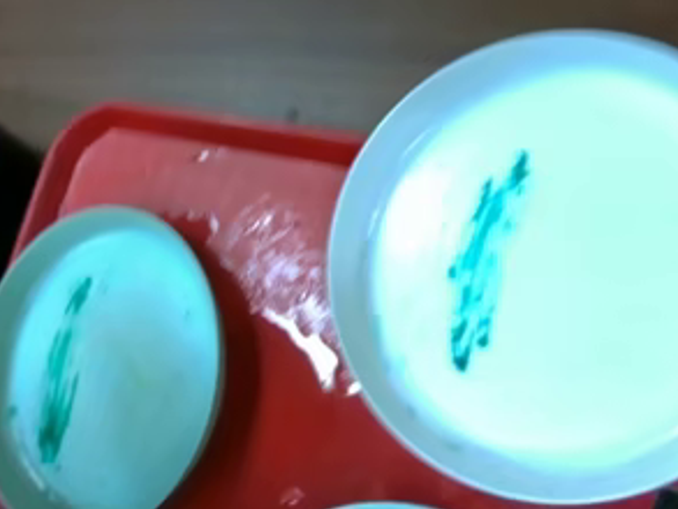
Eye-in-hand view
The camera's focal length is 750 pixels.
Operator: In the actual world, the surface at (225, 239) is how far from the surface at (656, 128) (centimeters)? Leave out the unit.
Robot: 22.1
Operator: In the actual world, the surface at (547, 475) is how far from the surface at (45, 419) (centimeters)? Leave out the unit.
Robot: 29.4
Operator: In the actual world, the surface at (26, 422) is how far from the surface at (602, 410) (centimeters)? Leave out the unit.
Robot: 33.1
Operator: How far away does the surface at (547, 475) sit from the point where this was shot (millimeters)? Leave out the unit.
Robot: 303
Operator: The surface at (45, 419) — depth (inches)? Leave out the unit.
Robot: 17.4
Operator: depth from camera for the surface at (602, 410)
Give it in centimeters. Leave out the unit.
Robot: 30.5
